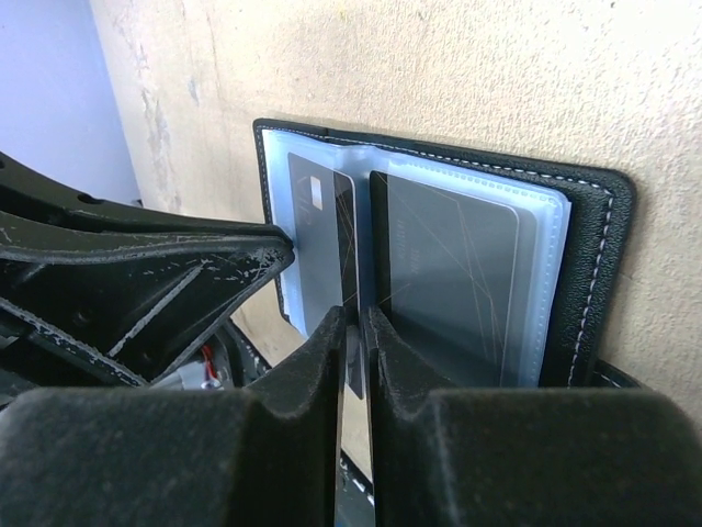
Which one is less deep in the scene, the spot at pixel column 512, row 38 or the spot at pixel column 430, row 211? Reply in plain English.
The spot at pixel column 512, row 38 and the spot at pixel column 430, row 211 differ in depth, and the closer of them is the spot at pixel column 512, row 38.
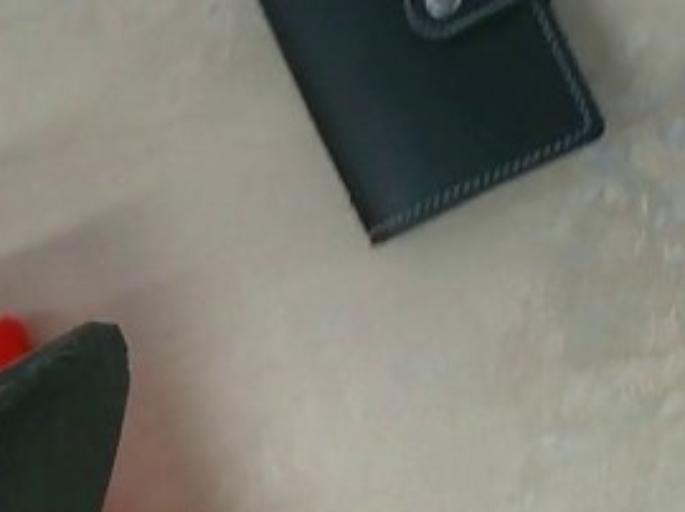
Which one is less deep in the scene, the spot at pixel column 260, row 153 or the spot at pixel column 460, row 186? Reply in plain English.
The spot at pixel column 260, row 153 and the spot at pixel column 460, row 186 differ in depth, and the closer of them is the spot at pixel column 460, row 186.
